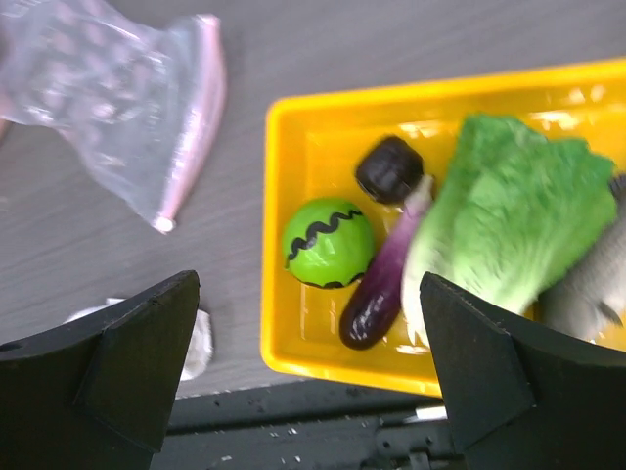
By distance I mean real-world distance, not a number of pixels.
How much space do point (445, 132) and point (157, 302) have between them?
1.029ft

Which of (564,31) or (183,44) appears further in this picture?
(183,44)

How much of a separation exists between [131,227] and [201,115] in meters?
0.170

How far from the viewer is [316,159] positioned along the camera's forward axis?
393 millimetres

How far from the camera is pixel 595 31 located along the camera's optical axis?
1.031 ft

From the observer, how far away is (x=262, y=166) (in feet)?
1.376

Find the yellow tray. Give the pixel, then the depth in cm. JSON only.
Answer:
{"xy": [277, 196], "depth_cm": 35.1}

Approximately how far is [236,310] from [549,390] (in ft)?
1.274

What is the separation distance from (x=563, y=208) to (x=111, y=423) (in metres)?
0.246

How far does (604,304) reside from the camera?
0.273 metres

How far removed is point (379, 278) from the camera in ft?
1.050

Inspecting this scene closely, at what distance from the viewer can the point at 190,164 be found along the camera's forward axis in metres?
0.443

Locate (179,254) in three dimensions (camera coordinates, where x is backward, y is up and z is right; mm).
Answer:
(-456, -23, -161)

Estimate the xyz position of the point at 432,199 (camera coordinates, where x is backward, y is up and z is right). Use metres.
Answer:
(-0.346, 0.032, 0.107)

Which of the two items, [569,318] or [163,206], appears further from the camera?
[163,206]

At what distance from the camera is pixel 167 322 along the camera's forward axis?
0.114 meters

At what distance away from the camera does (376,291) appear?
31.7 centimetres

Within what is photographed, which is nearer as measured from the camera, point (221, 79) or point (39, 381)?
point (39, 381)
